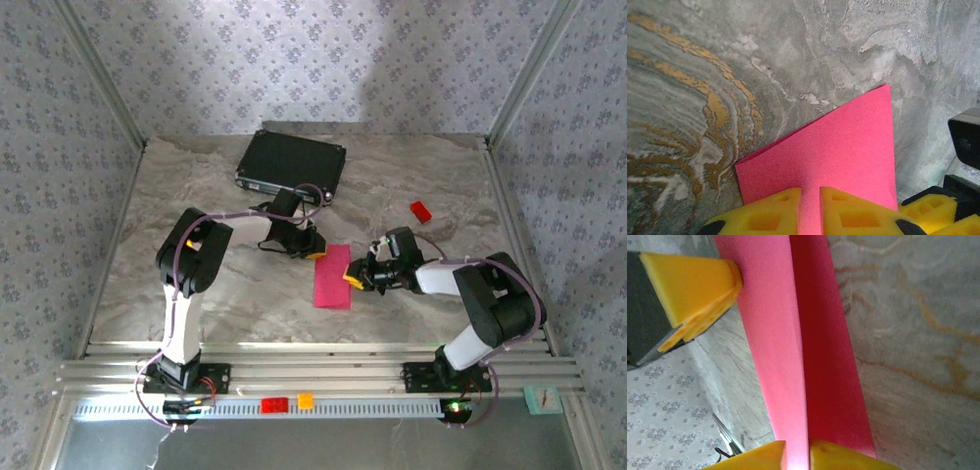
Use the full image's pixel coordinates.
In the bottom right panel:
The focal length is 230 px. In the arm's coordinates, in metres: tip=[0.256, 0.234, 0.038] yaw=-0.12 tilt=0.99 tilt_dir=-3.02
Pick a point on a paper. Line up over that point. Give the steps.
Paper: pixel (799, 340)
Going straight down, the gripper lands at: (830, 429)
Offset right in the image ≈ -0.024 m
Offset up in the image ≈ 0.033 m
Image right, in the arm's axes = (cos(yaw), sin(yaw)) = (cos(-0.12), sin(-0.12)) = (0.993, -0.120)
Image up, in the arm's axes = (-sin(yaw), cos(yaw)) = (0.120, 0.993)
Move = offset right × image right + offset up × image up = -0.024 × (0.993, -0.120) + 0.033 × (0.120, 0.993) = (-0.020, 0.036) m
Target = tip + move = (0.256, 0.234) + (-0.020, 0.036) = (0.236, 0.270) m
Distance to move = √((-0.020)² + 0.036²) = 0.041 m
Lined up to begin with (within 0.02 m)? 0.041 ≥ 0.02, so no
